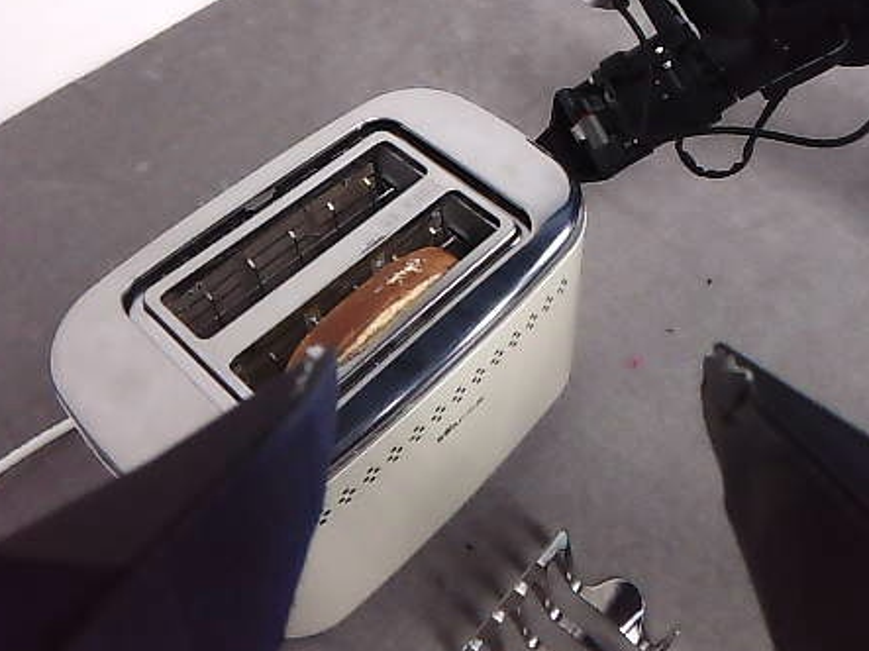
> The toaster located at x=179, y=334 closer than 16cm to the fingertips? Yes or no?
No
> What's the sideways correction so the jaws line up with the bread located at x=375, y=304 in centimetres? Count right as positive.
-6.8
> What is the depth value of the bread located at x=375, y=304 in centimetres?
41.1
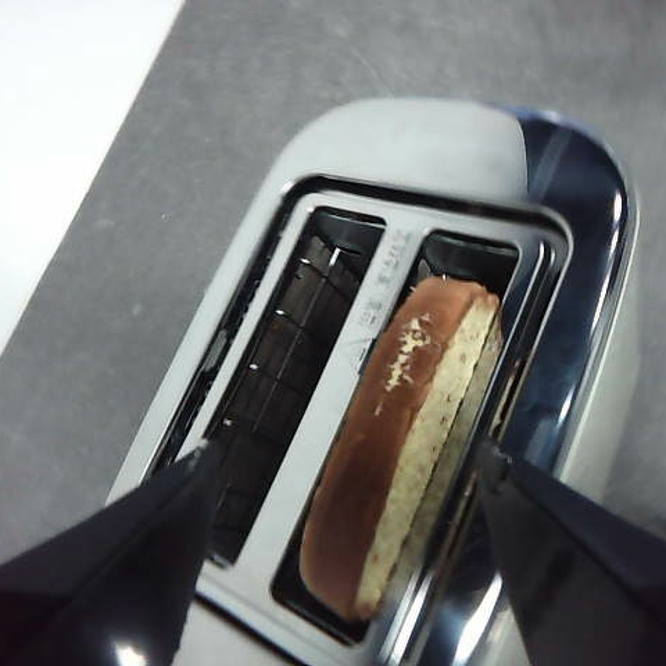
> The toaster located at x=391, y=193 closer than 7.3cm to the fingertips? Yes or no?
No
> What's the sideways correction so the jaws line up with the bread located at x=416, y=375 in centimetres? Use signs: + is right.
1.8
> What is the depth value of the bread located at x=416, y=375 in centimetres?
16.4
